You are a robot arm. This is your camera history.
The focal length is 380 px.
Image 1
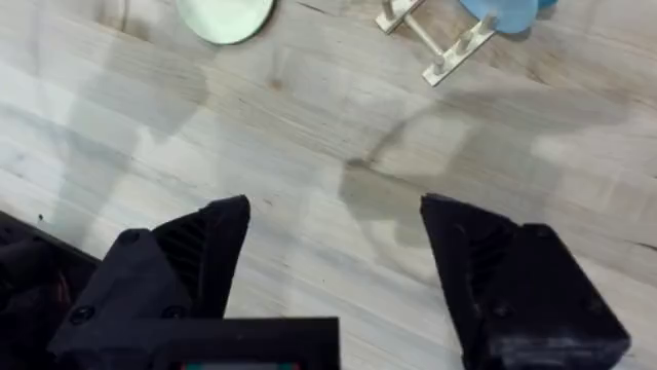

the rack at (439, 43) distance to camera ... 358 millimetres
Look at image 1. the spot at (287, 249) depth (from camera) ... 430 millimetres
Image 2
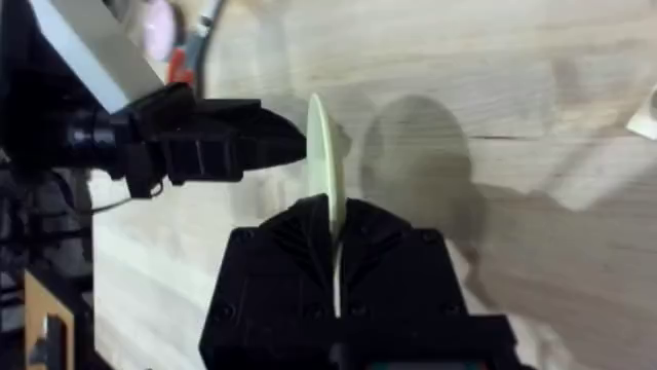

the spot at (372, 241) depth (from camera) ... 146 millimetres
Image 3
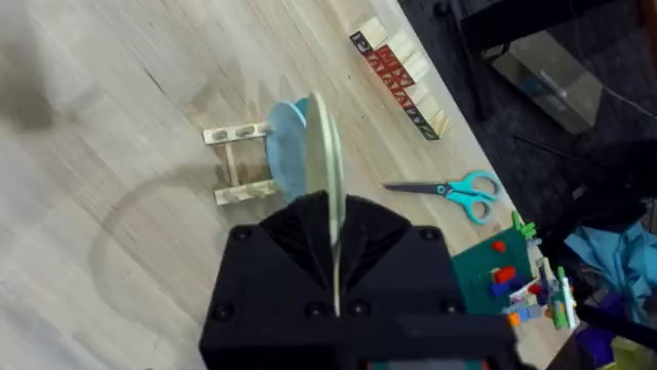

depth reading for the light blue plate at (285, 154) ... 409 millimetres
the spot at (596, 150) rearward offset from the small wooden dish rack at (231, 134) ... 1718 millimetres
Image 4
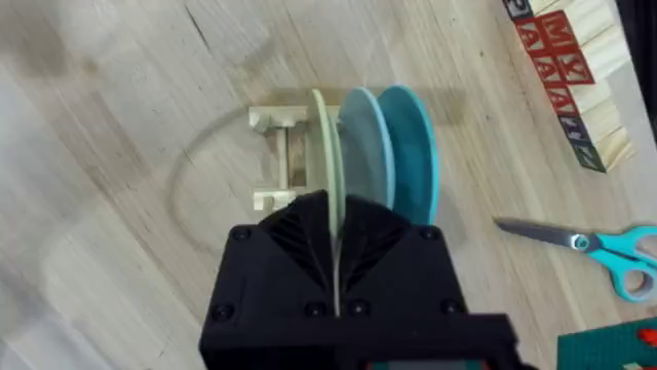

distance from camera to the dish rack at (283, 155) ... 309 millimetres
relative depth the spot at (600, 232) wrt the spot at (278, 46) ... 76 millimetres
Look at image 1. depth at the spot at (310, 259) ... 425 millimetres
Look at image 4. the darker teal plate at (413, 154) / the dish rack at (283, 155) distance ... 120 millimetres
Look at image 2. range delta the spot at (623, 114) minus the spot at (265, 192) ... -206 millimetres
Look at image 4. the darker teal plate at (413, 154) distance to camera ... 228 millimetres
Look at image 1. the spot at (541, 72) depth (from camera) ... 342 millimetres
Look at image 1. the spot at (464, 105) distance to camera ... 362 millimetres
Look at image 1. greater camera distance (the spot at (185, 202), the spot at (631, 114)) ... the spot at (185, 202)
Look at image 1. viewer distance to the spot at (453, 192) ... 377 millimetres
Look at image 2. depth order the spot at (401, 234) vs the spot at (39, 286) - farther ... the spot at (39, 286)
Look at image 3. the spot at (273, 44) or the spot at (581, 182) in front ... the spot at (273, 44)
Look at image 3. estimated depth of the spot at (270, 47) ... 444 millimetres
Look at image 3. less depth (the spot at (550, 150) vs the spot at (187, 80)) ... the spot at (187, 80)
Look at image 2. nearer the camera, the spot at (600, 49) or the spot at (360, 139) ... the spot at (600, 49)
